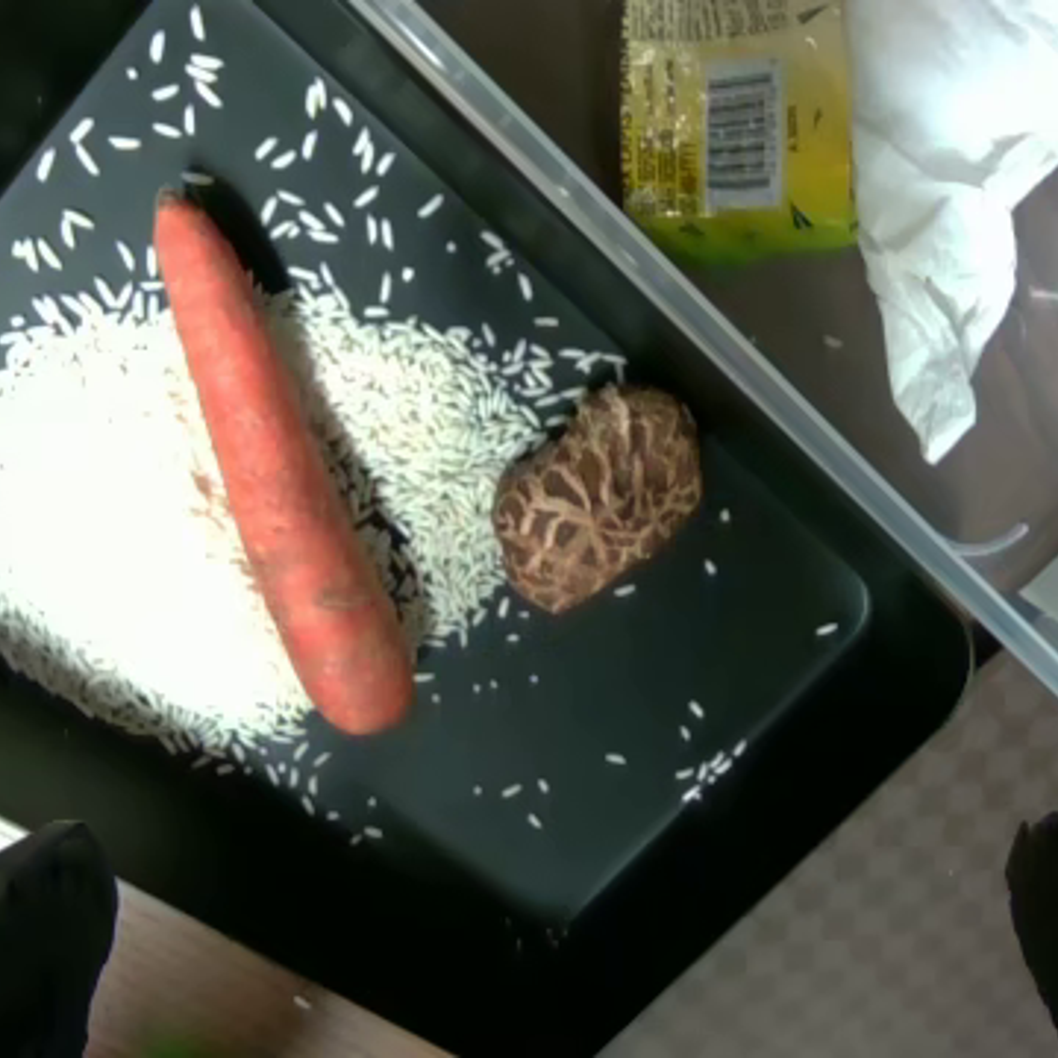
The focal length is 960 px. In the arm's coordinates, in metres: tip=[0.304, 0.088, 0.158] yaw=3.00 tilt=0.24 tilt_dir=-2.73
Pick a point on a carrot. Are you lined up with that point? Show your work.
Carrot: at (333, 612)
Where the gripper would land: (432, 456)
Gap right in the picture: about -0.027 m
Gap up in the picture: about -0.031 m
Picture right, in the arm's axes = (cos(yaw), sin(yaw)) = (cos(3.00), sin(3.00)) = (-0.990, 0.141)
Picture up, in the arm's axes = (-sin(yaw), cos(yaw)) = (-0.141, -0.990)
Move = gap right * picture right + gap up * picture up = -0.027 * (-0.990, 0.141) + (-0.031) * (-0.141, -0.990) = (0.031, 0.027) m
Target = tip + move = (0.304, 0.088) + (0.031, 0.027) = (0.335, 0.115) m
Length of the move = sqrt(0.031^2 + 0.027^2) = 0.041 m
Lined up (within 0.02 m)? 0.041 >= 0.02, so no
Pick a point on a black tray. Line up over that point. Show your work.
Black tray: at (504, 930)
Where the gripper would land: (432, 456)
Gap right in the picture: about 0.017 m
Gap up in the picture: about -0.160 m
Picture right, in the arm's axes = (cos(yaw), sin(yaw)) = (cos(3.00), sin(3.00)) = (-0.990, 0.141)
Picture up, in the arm's axes = (-sin(yaw), cos(yaw)) = (-0.141, -0.990)
Move = gap right * picture right + gap up * picture up = 0.017 * (-0.990, 0.141) + (-0.160) * (-0.141, -0.990) = (0.006, 0.161) m
Target = tip + move = (0.304, 0.088) + (0.006, 0.161) = (0.310, 0.249) m
Length of the move = sqrt(0.006^2 + 0.161^2) = 0.161 m
Lined up before moving (within 0.02 m)? 0.161 >= 0.02, so no
